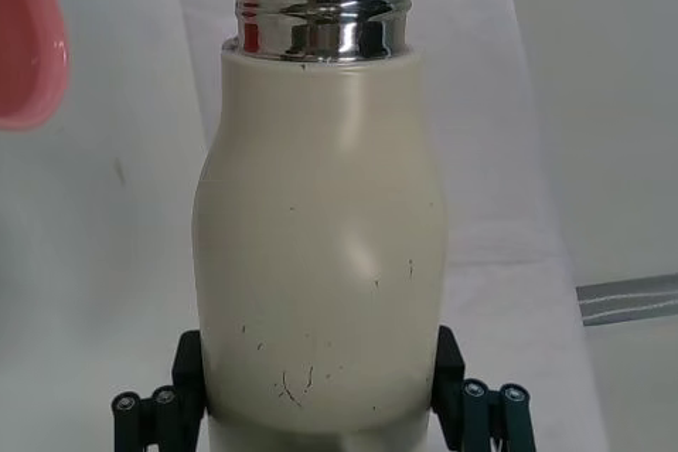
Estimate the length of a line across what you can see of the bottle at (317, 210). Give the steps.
True span ≈ 6.3 cm
Edge pixels: (194, 218), (441, 203)
Apparent span = sqrt((441 - 194)^2 + (218 - 203)^2) = 247 px
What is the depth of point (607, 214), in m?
0.70
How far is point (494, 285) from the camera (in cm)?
51.8
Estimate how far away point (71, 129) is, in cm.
32.1
